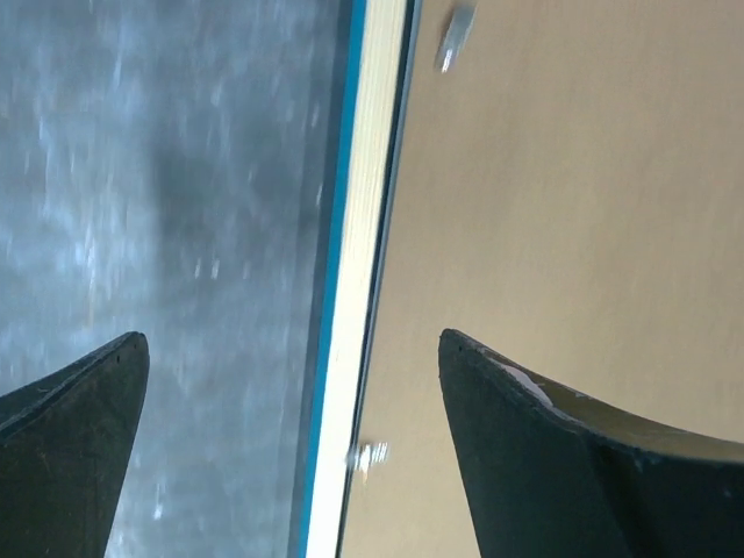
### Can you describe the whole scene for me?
Two dark gripper fingers reach in from the bottom corners of a blurry view. The left side is a grey surface with whitish specks, and the right side is a plain brown surface. Between them runs a long pale band with a blue edge on one side and a dark line on the other.

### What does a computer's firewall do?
It filters network traffic.

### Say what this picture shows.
It shows a close, blurry view of a grey speckled surface beside a plain brown one, with a pale strip and a blue edge running between them and two dark gripper fingers at the bottom.

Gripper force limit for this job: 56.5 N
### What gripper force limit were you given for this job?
The gripper force limit is 56.5 N.

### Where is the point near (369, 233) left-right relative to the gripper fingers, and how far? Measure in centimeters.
It's 3 cm right.

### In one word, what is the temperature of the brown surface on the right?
Unknown

